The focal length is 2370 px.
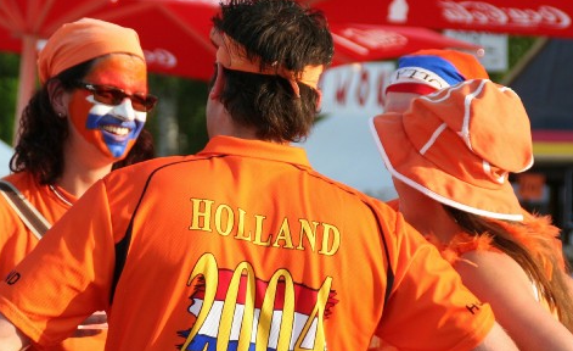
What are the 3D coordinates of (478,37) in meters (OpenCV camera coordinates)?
(2.03, -1.46, 25.13)

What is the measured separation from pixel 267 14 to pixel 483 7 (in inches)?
254

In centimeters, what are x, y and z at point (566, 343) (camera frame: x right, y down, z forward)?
(55, 33, 464)

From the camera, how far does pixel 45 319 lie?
4.16 meters

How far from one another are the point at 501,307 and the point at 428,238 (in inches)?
18.8

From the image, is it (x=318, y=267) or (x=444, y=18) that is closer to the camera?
(x=318, y=267)

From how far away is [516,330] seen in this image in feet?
15.4

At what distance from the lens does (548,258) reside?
525 cm

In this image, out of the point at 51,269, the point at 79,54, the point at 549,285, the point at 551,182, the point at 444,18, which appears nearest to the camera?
the point at 51,269

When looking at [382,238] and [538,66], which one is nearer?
[382,238]

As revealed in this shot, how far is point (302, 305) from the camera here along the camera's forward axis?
14.1ft

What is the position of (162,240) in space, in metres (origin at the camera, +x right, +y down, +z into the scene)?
(-0.22, 0.11, 4.18)

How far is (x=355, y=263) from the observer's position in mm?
4349

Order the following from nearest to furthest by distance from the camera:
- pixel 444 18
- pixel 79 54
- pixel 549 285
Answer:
1. pixel 549 285
2. pixel 79 54
3. pixel 444 18

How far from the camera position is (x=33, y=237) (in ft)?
19.5

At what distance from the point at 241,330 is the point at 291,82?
52 cm

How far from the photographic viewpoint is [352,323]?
173 inches

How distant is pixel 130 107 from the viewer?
6.66m

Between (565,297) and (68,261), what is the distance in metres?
1.41

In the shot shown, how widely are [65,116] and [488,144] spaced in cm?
192

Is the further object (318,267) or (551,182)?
(551,182)

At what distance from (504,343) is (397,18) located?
6983mm

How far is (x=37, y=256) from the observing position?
417cm
